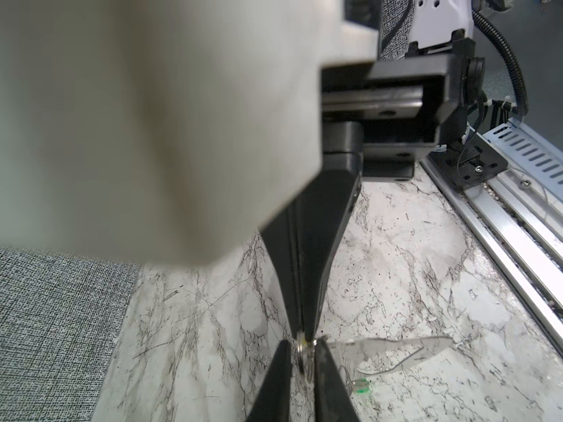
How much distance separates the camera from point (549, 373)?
0.189 m

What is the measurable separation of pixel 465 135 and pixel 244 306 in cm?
43.7

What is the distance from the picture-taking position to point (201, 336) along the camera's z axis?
42.5 centimetres

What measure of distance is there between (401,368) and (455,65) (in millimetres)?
285

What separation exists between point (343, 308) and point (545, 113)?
0.389 meters

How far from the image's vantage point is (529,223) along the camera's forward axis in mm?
255

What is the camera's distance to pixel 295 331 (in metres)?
0.104

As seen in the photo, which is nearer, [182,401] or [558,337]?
[558,337]

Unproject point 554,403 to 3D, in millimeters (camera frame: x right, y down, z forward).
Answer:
(233, 154, 179)

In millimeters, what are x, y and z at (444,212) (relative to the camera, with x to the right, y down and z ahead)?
(228, 3, 313)

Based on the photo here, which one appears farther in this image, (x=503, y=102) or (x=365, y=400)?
(x=503, y=102)

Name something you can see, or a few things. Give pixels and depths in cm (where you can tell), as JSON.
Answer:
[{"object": "small silvery wire ring", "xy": [305, 352]}, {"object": "small green plastic tag", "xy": [361, 386], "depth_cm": 25.9}]

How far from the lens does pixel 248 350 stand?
361 mm

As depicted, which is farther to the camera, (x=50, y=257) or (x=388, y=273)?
(x=50, y=257)

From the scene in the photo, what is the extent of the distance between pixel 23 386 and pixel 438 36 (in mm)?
812

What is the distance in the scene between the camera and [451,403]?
0.698ft

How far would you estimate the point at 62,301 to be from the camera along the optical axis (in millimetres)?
538

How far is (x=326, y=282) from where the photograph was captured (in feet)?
0.329
